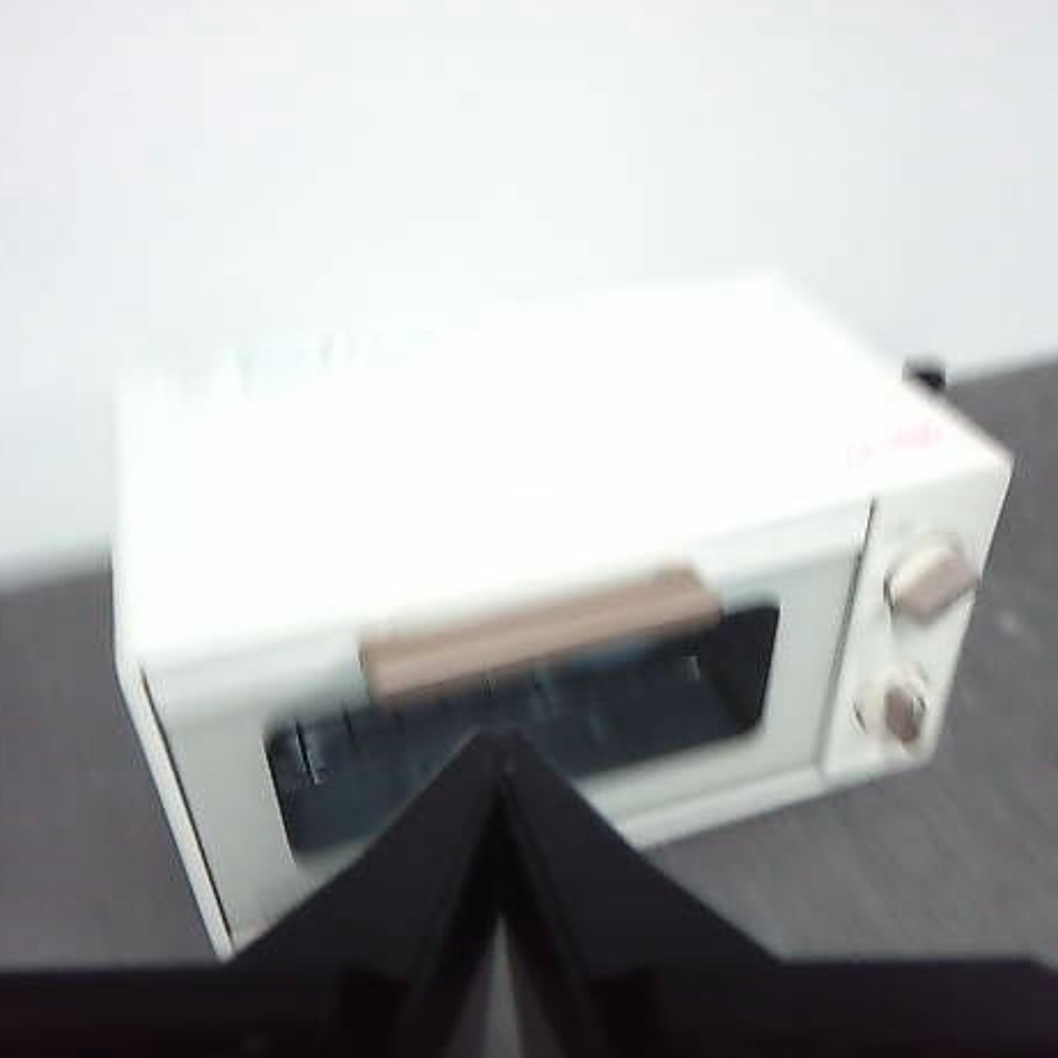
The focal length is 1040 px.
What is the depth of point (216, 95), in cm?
60.9
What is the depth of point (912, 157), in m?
0.779
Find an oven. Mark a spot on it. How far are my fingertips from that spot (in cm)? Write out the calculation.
Where the fingertips would meet: pixel (505, 802), depth ≈ 12.3 cm
Oven: pixel (549, 586), depth ≈ 39.3 cm
Ahead = object depth - fingertip depth = 39.3 - 12.3 = 27.0 cm
Right of the fingertips ≈ 1.9 cm
Down from the fingertips ≈ -1.7 cm
Distance = √(ahead² + right² + down²) = √(27.0² + 1.9² + (-1.7)²) = 27.1 cm
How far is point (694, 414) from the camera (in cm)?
47.0
